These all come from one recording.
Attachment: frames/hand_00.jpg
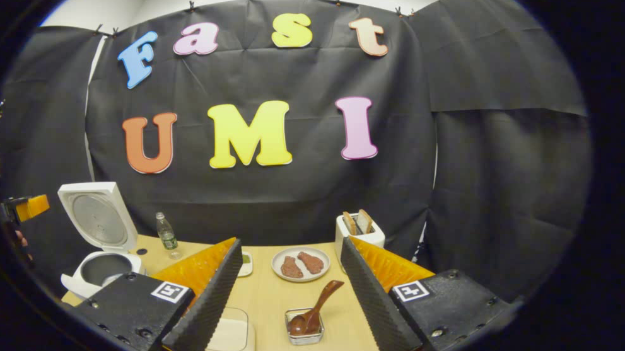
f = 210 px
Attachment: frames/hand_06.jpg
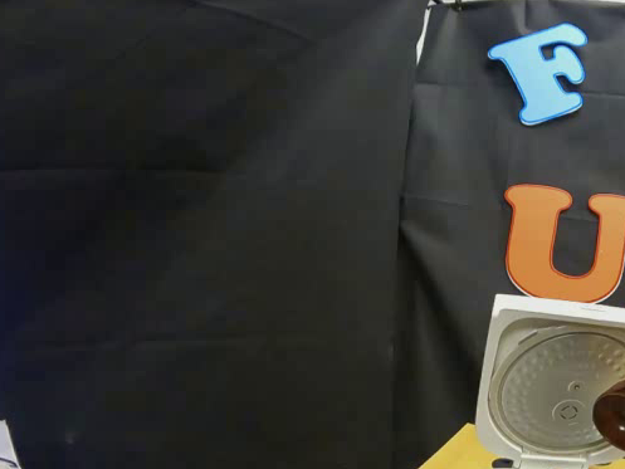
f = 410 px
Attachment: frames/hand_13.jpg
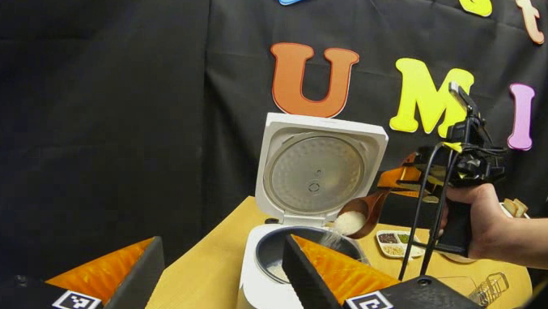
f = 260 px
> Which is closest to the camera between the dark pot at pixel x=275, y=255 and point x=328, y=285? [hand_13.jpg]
point x=328, y=285
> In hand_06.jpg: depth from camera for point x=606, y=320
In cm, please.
32.2 cm
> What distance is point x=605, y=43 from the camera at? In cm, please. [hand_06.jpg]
77.5 cm
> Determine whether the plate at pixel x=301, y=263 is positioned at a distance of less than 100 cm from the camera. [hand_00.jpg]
yes
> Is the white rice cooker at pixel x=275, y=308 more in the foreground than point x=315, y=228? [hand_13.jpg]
yes
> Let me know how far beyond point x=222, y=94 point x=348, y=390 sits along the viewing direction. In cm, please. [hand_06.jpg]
15.0 cm
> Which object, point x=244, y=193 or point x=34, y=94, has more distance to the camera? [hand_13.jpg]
point x=244, y=193
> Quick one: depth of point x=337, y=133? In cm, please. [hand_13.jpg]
45.7 cm
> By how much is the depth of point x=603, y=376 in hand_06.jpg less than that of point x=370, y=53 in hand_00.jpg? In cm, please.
51.1 cm
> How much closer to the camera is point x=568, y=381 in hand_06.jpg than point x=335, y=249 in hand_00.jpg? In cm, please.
38.6 cm
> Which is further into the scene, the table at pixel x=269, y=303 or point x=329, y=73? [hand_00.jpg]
point x=329, y=73
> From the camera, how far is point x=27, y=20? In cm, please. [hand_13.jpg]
32.2 cm
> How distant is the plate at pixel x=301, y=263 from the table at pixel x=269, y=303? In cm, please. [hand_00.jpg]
21.9 cm
